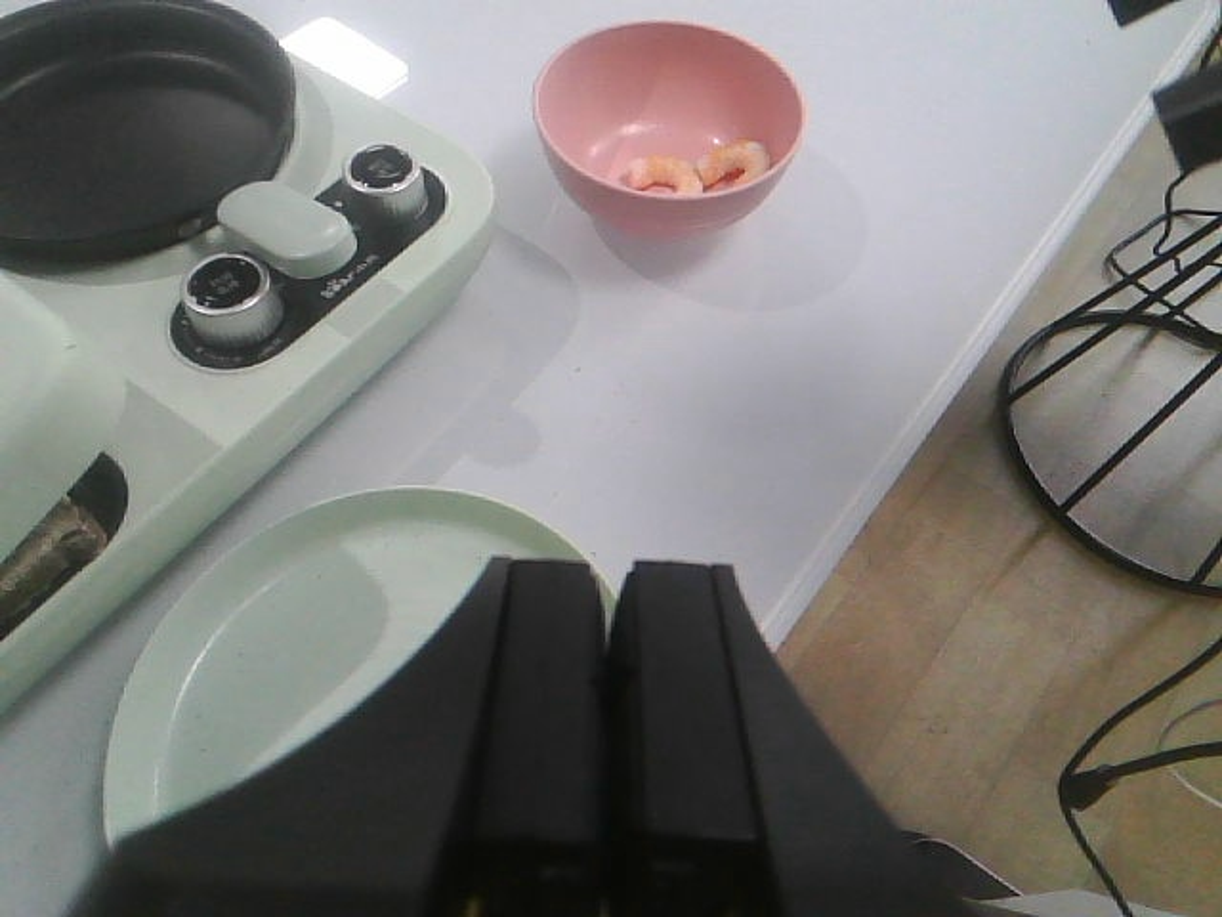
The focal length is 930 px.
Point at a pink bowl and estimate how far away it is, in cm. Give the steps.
Pixel: (634, 90)
Edges: (539, 128), (802, 128)
Apparent span = 802 - 539 = 263 px
True span ≈ 13.1 cm
Depth = focal length * true span / apparent span = 930 * 13.1 / 263 = 46.3 cm
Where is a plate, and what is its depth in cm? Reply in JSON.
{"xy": [308, 616], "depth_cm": 36.4}
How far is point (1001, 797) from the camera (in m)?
1.129
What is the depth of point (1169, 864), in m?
1.094
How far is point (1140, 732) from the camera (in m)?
1.182
